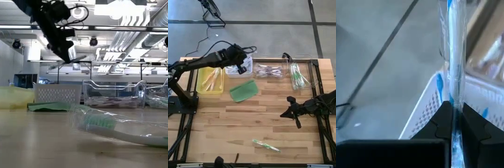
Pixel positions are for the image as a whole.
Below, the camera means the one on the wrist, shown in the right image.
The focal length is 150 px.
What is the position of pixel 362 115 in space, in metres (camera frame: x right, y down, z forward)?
(-0.558, 0.310, 1.562)

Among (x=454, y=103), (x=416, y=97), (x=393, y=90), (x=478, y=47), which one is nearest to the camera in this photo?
(x=454, y=103)

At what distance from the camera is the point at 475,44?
30.9 cm

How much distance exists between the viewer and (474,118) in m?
0.075

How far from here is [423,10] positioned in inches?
67.45

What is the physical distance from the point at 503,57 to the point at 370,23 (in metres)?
2.118

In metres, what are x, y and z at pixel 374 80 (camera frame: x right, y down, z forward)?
(-0.474, -0.031, 1.661)

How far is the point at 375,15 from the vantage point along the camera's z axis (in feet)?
6.852

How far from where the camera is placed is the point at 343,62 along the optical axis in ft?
6.641

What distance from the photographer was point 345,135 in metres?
1.576

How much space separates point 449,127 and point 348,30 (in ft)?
8.236

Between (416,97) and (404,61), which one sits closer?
(416,97)

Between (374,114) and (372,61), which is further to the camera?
(372,61)

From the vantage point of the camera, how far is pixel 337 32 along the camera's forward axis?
2.344m

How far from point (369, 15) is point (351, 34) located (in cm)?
35.2

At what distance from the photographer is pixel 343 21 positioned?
2387mm

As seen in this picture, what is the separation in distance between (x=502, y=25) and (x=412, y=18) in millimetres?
1589
